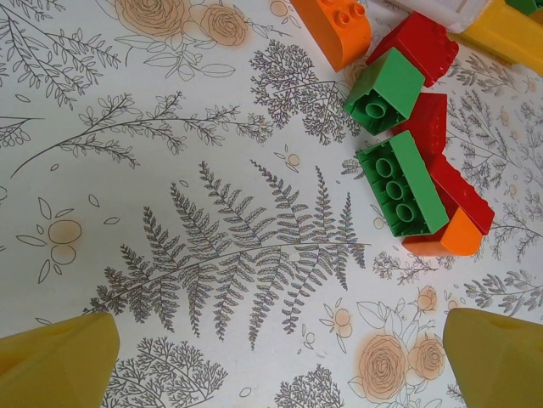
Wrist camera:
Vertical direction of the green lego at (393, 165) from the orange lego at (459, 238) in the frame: up
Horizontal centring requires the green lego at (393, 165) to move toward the left.
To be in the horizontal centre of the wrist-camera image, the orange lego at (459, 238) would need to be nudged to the left.
